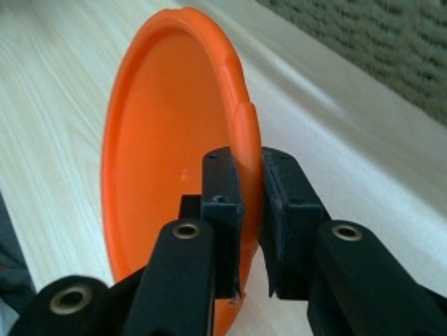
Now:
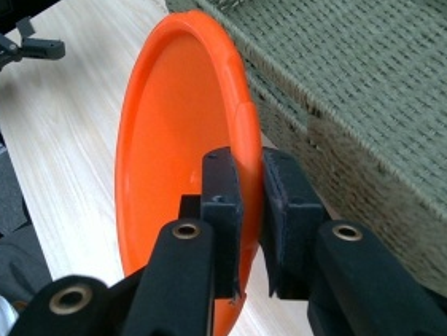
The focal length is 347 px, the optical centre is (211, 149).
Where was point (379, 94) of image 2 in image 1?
out of view
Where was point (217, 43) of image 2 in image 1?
moved
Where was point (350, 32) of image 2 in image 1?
out of view
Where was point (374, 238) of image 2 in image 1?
on the gripper
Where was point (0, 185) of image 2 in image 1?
out of view
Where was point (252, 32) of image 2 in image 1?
out of view
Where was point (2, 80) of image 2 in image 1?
out of view
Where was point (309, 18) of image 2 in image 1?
out of view
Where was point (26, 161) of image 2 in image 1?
out of view
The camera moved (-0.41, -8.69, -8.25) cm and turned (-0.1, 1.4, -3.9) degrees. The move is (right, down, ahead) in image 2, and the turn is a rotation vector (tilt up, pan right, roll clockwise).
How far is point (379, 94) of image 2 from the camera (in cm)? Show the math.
Match in image 1: out of view, so can't triangulate
Estimated depth ≈ 33.7 cm
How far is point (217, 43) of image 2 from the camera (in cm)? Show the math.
Match in image 1: it moved, so can't triangulate
Estimated depth ≈ 11.4 cm
